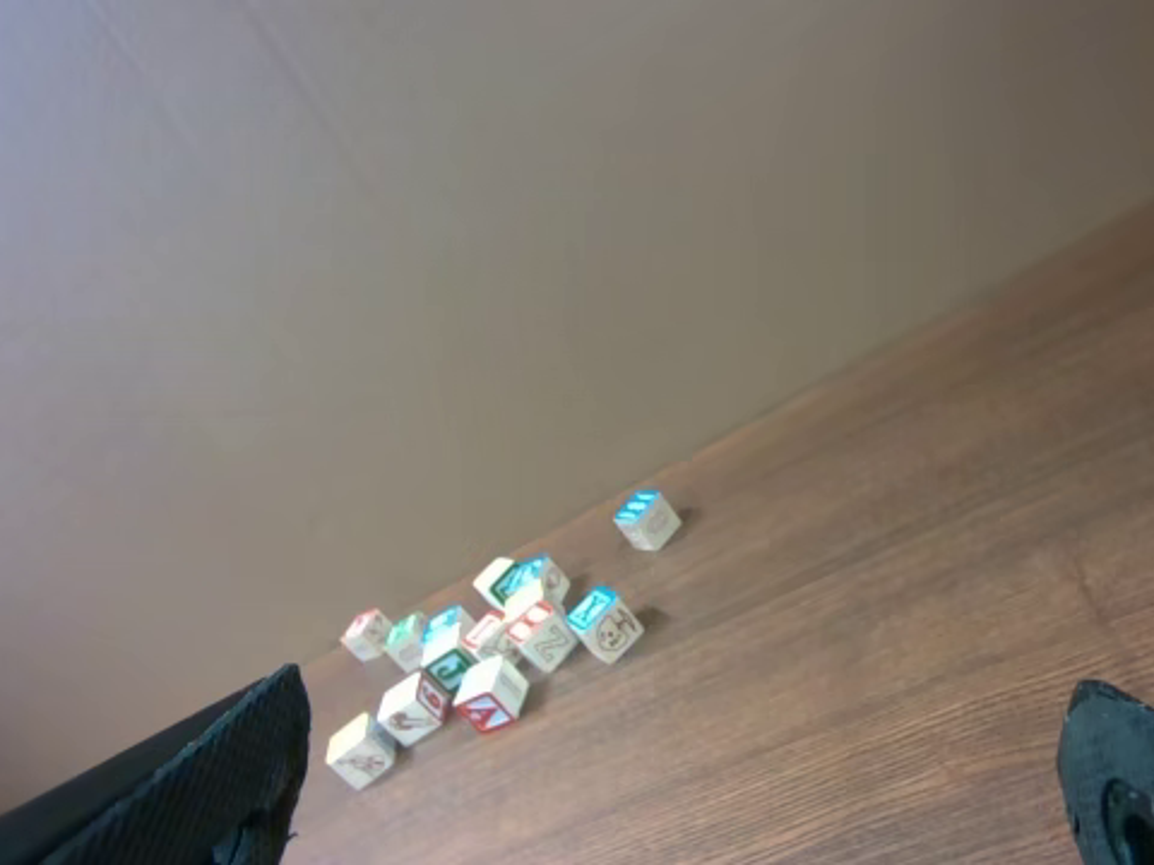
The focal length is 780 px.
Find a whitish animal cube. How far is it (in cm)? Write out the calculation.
Pixel: (491, 695)
Edge pixels: (469, 718), (517, 670)
Size in pixels = √((517 - 469)² + (718 - 670)²) = 68 px
Real size ≈ 3.9 cm
Distance from the camera = focal length · real size / size in pixels = 780 · 3.9 / 68 = 44.7 cm
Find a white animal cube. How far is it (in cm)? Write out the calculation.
Pixel: (359, 758)
Edge pixels: (338, 773), (381, 731)
Size in pixels = √((381 - 338)² + (773 - 731)²) = 60 px
Real size ≈ 3.8 cm
Distance from the camera = focal length · real size / size in pixels = 780 · 3.8 / 60 = 49.4 cm
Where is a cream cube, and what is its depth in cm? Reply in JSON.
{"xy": [412, 712], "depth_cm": 51.3}
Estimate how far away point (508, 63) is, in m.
0.530
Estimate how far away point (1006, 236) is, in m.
0.574
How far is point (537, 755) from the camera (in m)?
0.432
